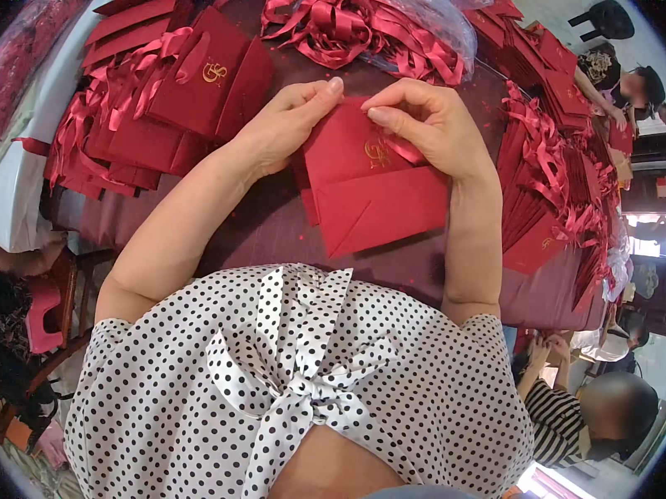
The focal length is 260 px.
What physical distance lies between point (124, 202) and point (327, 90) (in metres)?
0.265

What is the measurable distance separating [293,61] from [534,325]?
28.20 inches

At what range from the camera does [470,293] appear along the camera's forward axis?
28.5cm

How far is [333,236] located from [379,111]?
11.9 cm

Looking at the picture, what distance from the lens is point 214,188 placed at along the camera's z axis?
0.657 feet

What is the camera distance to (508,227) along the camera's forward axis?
35.0 centimetres

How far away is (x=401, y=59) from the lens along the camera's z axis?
292 mm

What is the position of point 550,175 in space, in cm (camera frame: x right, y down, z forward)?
(35.5, -11.9, 28.8)

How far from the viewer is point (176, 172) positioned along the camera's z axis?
212 millimetres

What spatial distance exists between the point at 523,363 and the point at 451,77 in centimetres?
97.4

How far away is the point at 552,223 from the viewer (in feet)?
0.960

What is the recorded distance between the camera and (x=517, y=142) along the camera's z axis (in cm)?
32.4

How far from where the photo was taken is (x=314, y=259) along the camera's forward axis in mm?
302

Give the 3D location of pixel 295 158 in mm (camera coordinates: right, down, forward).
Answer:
(-35, -84, 224)

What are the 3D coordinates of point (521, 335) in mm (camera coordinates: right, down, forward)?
(726, 332, 743)

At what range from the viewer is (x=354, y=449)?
4.91 inches

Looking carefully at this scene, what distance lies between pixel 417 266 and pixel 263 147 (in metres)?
0.256

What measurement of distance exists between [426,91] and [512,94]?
0.409 m
